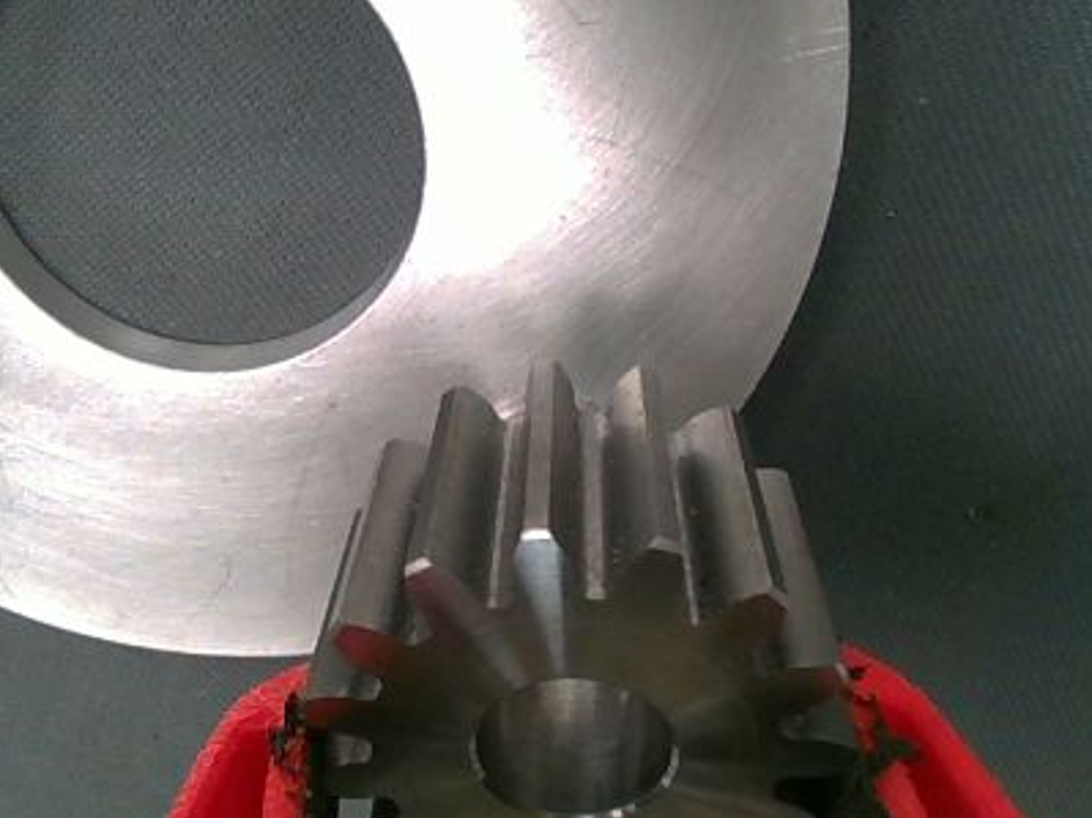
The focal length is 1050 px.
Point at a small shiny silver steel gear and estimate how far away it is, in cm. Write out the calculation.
Position in the image: (614, 682)
Endpoints: (310, 722), (815, 575)
Span in pixels = √((815 - 310)² + (722 - 575)²) = 526 px
Actual span ≈ 4.0 cm
Distance = focal length × actual span / span in pixels = 1050 × 4.0 / 526 = 8.0 cm
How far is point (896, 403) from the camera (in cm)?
13.0
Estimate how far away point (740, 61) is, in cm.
10.5
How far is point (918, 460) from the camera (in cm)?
13.4
